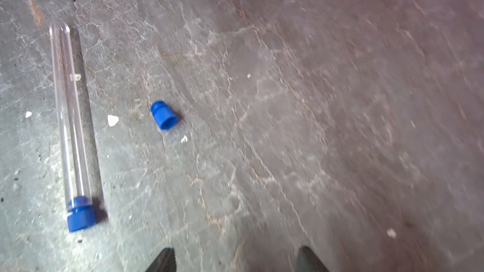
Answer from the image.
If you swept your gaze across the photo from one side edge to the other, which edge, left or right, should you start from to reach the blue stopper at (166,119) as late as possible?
right
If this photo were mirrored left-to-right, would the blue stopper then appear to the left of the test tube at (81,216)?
yes
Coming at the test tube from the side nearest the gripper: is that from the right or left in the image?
right
